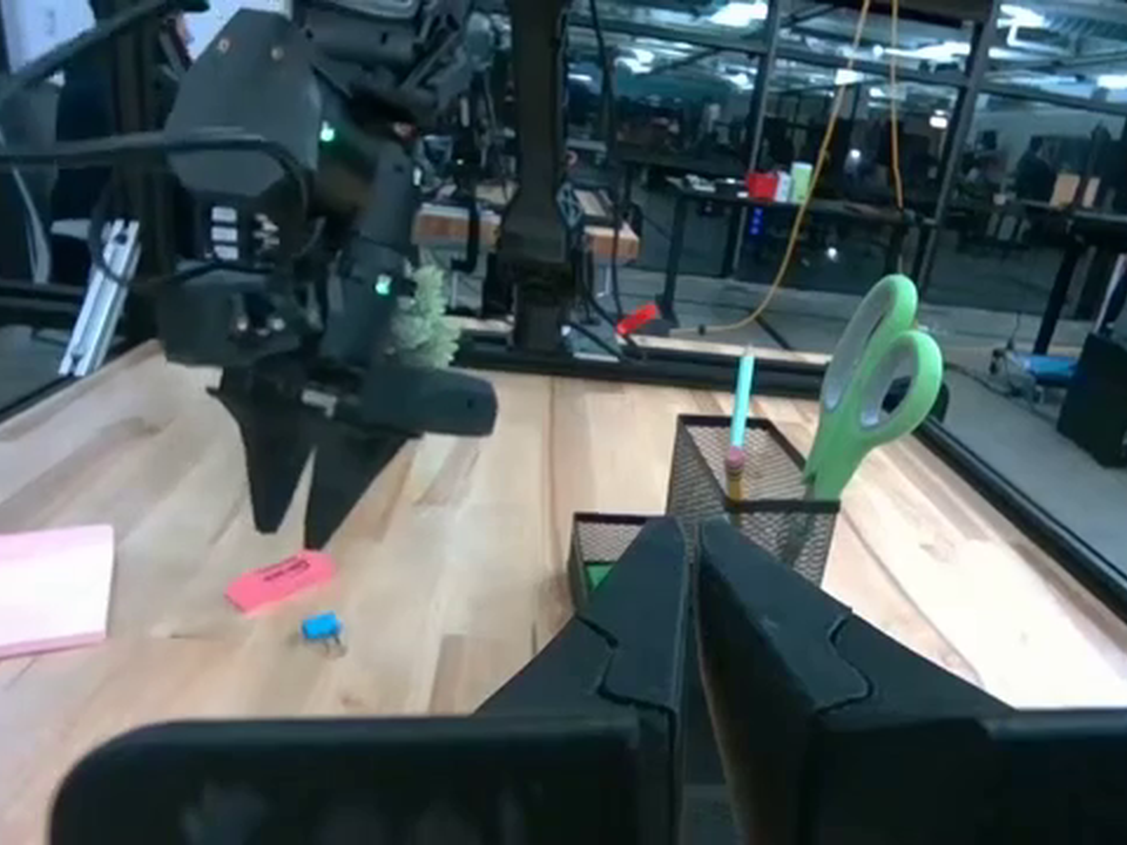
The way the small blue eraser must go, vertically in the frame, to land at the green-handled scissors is up.
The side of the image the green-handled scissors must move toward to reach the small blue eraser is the left.
